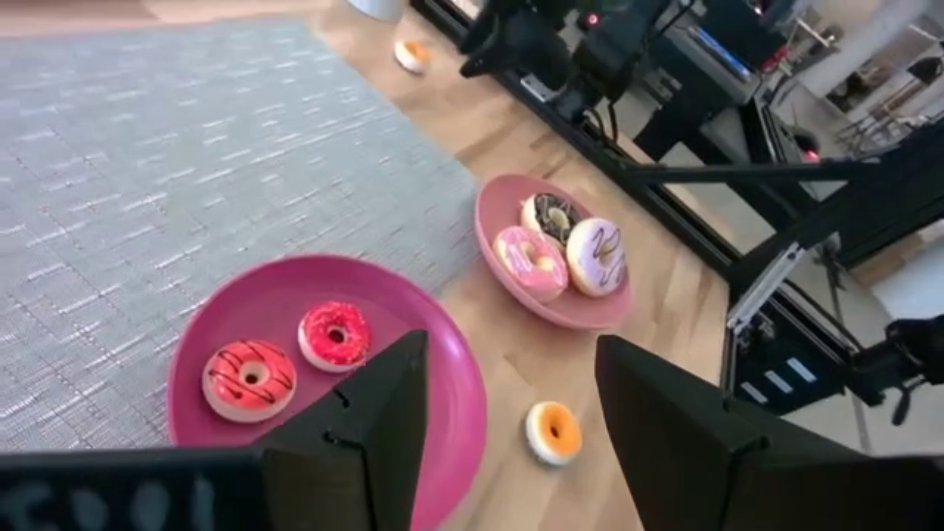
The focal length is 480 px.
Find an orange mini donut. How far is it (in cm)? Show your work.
Position in the image: (552, 427)
Edge pixels: (553, 403), (553, 465)
Apparent size = 465 - 403 = 62 px
True size ≈ 4.9 cm
Distance from the camera = focal length * true size / apparent size = 480 * 4.9 / 62 = 37.9 cm
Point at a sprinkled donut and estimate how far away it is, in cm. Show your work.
Position in the image: (251, 381)
Edge pixels: (249, 341), (249, 422)
Apparent size = 422 - 341 = 81 px
True size ≈ 4.8 cm
Distance from the camera = focal length * true size / apparent size = 480 * 4.8 / 81 = 28.4 cm
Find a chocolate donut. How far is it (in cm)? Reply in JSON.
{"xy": [549, 213], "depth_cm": 51.7}
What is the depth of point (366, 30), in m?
0.64
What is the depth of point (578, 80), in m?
0.69
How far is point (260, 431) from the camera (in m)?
0.28
